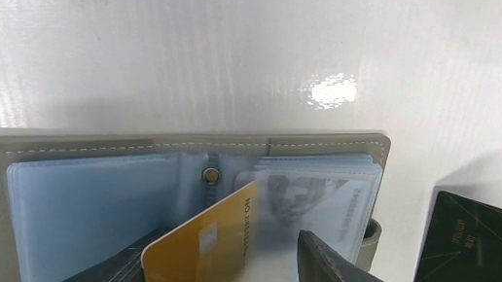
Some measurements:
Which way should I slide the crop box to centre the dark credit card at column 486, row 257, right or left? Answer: right
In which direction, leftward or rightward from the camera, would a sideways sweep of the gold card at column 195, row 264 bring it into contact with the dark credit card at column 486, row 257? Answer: rightward
